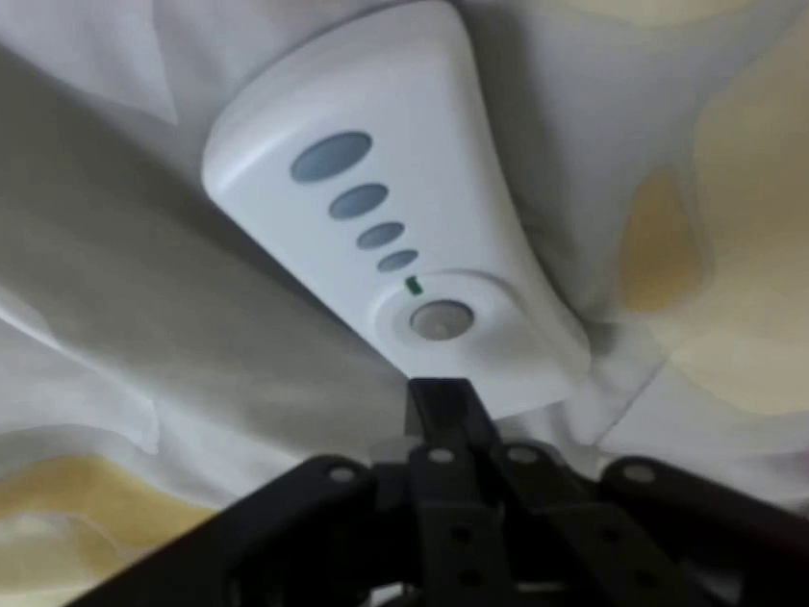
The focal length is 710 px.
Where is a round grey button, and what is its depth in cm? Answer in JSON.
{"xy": [442, 321], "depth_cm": 17.3}
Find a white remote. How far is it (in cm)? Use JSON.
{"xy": [447, 192], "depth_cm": 14.5}
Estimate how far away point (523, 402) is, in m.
0.207
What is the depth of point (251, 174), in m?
0.143
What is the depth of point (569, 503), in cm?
10.8
